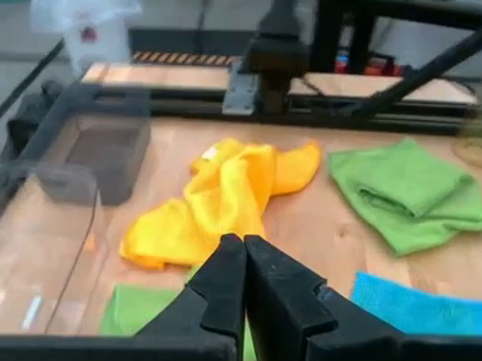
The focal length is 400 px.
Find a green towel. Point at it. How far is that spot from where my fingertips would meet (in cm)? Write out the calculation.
Where the fingertips would meet: pixel (241, 260), depth ≈ 11.0 cm
Green towel: pixel (415, 197), depth ≈ 50.5 cm
Ahead = object depth − fingertip depth = 50.5 − 11.0 = 39.5 cm
Right of the fingertips ≈ 25.9 cm
Down from the fingertips ≈ -1.1 cm
Distance = √(ahead² + right² + down²) = √(39.5² + 25.9² + (-1.1)²) = 47.2 cm
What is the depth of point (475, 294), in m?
0.438
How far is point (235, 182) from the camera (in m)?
0.471
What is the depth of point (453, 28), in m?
0.910
